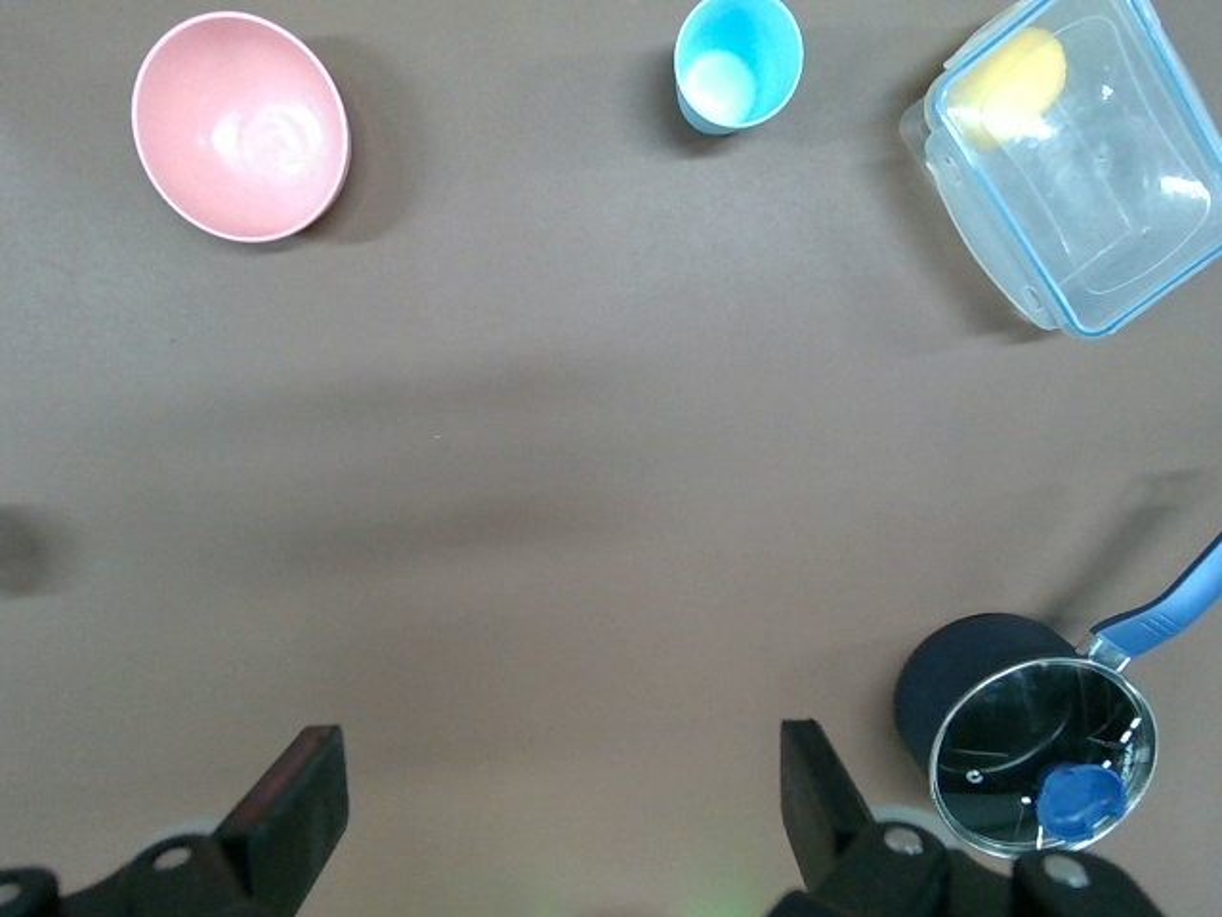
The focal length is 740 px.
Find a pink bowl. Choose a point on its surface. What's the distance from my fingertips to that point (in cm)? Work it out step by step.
Where the fingertips would meet: pixel (566, 730), depth ≈ 16.4 cm
Pink bowl: pixel (241, 128), depth ≈ 50.0 cm
Ahead = object depth - fingertip depth = 50.0 - 16.4 = 33.6 cm
Right of the fingertips ≈ -24.5 cm
Down from the fingertips ≈ -28.7 cm
Total distance = sqrt(ahead^2 + right^2 + down^2) = sqrt(33.6^2 + (-24.5)^2 + (-28.7)^2) = 50.5 cm
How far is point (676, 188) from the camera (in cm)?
52.4
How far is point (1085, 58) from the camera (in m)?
0.458
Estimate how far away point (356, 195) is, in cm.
52.3
